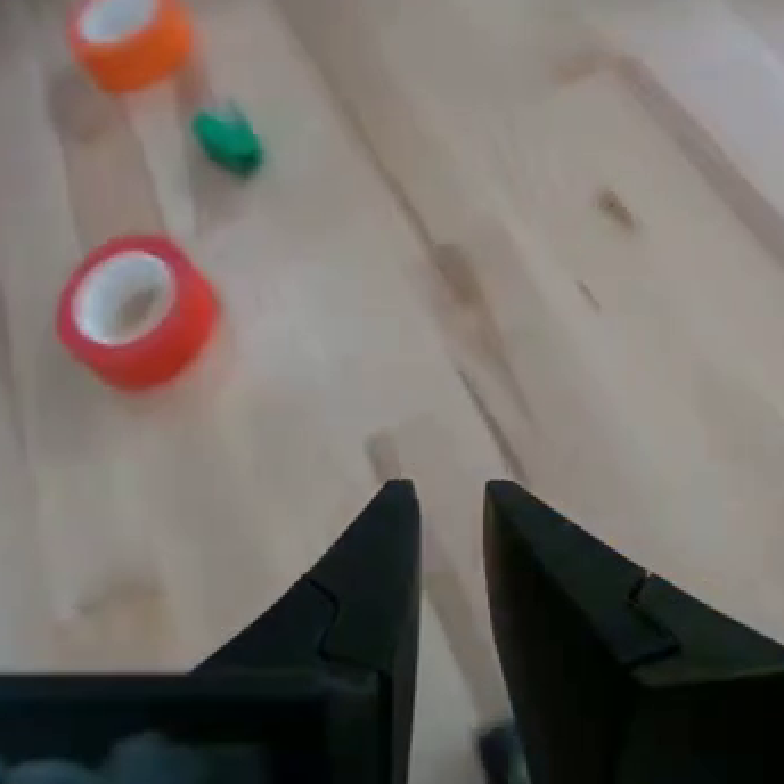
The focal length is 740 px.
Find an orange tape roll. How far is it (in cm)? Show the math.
Position in the image: (137, 299)
Endpoints: (85, 260), (188, 364)
Apparent size = √((188 - 85)² + (364 - 260)²) = 146 px
Actual size ≈ 6.3 cm
Depth = focal length · actual size / apparent size = 740 · 6.3 / 146 = 31.9 cm
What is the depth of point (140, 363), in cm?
29.4
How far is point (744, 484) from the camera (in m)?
0.236
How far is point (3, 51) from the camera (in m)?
0.432
